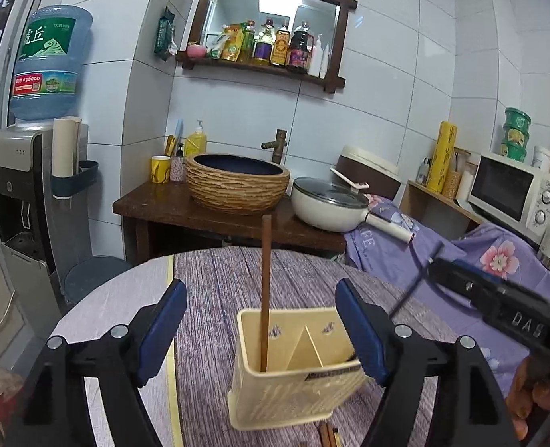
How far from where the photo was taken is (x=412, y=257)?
0.727 meters

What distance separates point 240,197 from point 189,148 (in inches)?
17.56

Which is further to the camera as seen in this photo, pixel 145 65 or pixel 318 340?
pixel 145 65

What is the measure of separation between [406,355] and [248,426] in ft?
0.835

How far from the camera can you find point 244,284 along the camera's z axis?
477 mm

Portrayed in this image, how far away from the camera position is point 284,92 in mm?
1007

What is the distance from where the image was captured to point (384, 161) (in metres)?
0.969

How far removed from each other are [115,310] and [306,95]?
3.568 ft

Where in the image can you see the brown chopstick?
(266, 286)

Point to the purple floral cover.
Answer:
(400, 250)

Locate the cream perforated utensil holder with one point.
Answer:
[292,390]

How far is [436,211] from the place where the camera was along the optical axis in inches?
43.53

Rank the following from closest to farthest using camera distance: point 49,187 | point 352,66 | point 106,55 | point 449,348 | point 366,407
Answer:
point 449,348
point 366,407
point 49,187
point 106,55
point 352,66

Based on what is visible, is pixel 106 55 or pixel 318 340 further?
pixel 106 55

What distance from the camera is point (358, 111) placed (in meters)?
1.055

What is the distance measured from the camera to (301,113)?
1.050m

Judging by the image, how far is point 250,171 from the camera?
1028 millimetres

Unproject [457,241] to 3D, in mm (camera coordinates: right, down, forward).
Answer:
(695, 75, 742)

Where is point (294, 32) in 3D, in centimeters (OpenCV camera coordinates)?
(9.7, -81.3, 81.8)

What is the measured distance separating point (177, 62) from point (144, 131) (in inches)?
15.96
